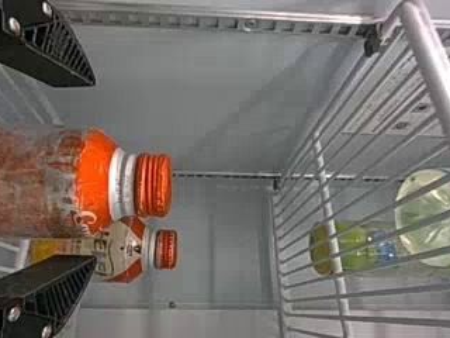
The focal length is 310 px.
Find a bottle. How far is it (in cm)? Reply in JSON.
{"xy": [47, 182], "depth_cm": 14.9}
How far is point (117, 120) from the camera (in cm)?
33.9
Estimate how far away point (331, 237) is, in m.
0.28
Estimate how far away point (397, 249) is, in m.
0.28
